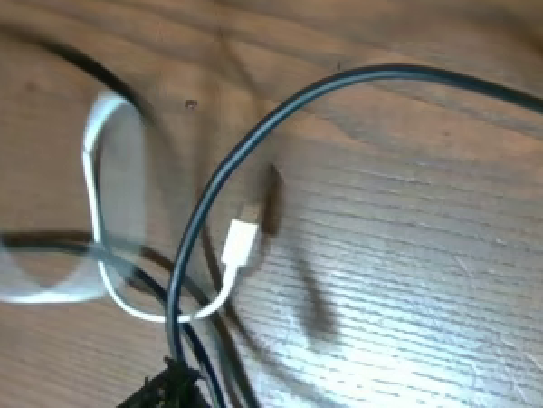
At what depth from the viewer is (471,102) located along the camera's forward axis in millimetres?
196

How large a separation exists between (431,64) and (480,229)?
0.061 m

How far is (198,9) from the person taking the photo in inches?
9.22

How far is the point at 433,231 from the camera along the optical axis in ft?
0.682

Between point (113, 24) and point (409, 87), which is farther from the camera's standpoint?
point (113, 24)

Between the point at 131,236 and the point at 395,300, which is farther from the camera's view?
the point at 131,236

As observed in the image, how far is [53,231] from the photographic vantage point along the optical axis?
0.914ft

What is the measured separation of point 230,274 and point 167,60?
0.088 m

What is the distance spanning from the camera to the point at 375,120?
211mm

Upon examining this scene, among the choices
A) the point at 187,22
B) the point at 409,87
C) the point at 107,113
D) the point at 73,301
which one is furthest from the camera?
the point at 73,301

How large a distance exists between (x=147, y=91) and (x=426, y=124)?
0.114 meters

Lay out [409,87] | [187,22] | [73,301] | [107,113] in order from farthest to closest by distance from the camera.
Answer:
1. [73,301]
2. [107,113]
3. [187,22]
4. [409,87]

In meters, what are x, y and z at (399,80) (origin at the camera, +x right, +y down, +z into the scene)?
(0.046, -0.044, 0.205)

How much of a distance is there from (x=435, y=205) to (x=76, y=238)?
0.157m

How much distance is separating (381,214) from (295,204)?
34mm

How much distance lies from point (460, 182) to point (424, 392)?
0.082 metres

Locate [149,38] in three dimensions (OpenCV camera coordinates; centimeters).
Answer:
(-4.7, -6.6, 24.5)

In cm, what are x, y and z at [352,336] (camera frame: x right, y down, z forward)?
(3.2, 5.1, 22.8)

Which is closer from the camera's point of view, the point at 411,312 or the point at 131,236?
the point at 411,312

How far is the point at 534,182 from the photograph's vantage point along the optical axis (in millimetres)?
191

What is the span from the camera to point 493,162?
0.196 metres

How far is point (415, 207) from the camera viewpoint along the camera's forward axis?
0.210 m

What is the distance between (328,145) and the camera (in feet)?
0.722
